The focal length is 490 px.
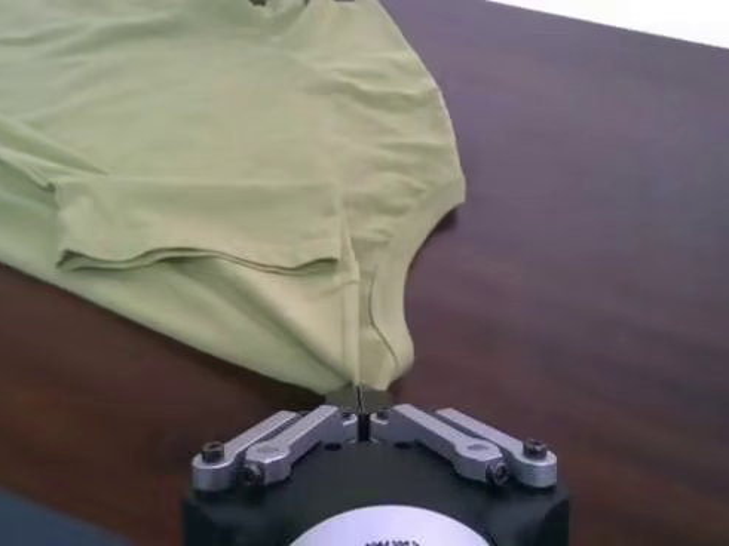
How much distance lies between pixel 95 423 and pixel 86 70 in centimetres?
30.9

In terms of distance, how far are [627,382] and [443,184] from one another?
6.79 inches

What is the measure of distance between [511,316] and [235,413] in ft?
0.583

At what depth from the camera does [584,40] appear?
0.533m

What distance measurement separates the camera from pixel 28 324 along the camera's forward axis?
0.917ft

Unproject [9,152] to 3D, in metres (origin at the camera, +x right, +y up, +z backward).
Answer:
(-0.253, 0.086, -0.332)

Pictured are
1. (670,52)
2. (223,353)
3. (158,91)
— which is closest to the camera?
(223,353)

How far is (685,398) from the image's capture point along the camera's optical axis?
29.1 cm

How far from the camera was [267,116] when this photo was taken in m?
0.381

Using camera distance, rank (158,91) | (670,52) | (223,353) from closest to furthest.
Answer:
(223,353), (158,91), (670,52)

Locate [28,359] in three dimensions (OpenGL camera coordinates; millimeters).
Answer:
(-193, -50, -267)

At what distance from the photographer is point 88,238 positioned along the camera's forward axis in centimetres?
29.1

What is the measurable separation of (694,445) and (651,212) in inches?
7.13

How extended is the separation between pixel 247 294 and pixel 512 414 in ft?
0.538

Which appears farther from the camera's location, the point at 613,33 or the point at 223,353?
the point at 613,33

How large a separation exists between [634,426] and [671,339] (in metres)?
0.071

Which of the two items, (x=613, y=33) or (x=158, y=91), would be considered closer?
(x=158, y=91)

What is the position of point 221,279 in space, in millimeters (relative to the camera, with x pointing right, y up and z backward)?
(-85, -4, -286)

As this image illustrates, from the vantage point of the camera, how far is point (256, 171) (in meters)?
0.345

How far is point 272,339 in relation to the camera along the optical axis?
0.272m

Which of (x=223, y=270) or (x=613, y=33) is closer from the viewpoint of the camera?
(x=223, y=270)

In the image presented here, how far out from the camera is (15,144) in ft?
1.115

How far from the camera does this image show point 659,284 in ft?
1.118
